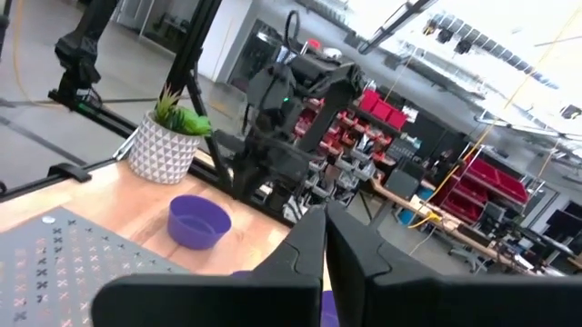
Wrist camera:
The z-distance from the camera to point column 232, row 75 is 17 ft.
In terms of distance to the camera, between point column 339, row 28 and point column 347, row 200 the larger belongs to point column 339, row 28.
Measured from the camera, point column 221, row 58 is 16 ft away.
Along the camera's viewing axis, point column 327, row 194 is 8 ft out.
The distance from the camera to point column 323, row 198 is 8 ft.
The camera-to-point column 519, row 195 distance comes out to 13 ft.
